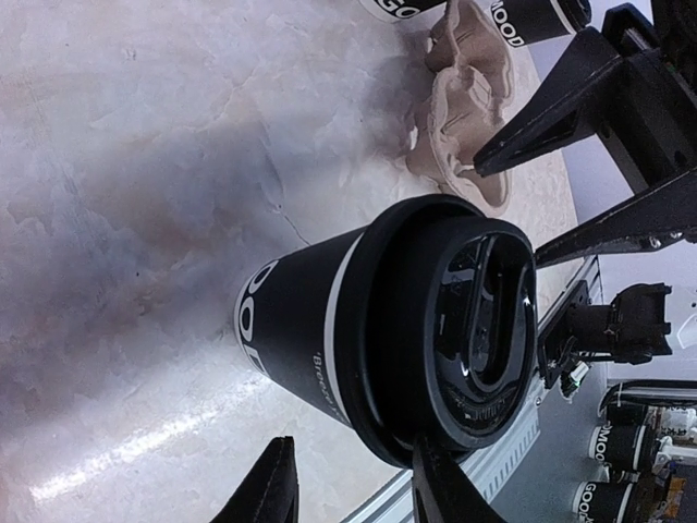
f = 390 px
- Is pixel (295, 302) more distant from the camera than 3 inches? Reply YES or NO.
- YES.
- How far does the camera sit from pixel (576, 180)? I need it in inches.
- The camera is 22.7 inches from pixel (576, 180).
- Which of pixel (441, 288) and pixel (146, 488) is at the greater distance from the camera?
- The more distant is pixel (146, 488).
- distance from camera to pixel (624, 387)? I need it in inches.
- Estimated at 23.2 inches.
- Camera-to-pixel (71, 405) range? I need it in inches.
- That's 5.1 inches.
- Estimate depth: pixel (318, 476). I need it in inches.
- Estimated at 8.1 inches.
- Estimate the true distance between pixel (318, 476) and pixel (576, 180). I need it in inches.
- approx 24.2 inches
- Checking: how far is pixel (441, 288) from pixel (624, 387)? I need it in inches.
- About 29.4 inches, straight-line.
